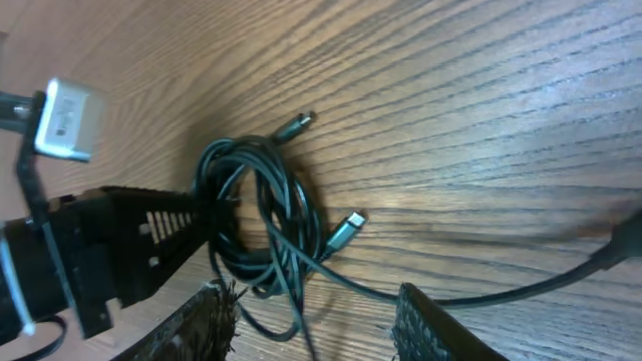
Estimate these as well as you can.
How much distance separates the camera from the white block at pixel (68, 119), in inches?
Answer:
6.7in.
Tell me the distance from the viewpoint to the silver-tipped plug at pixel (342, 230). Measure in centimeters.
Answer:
19.0cm.
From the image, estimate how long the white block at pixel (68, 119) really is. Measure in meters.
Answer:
0.041m.
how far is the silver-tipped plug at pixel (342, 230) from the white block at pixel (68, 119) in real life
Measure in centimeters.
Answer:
15.9cm.
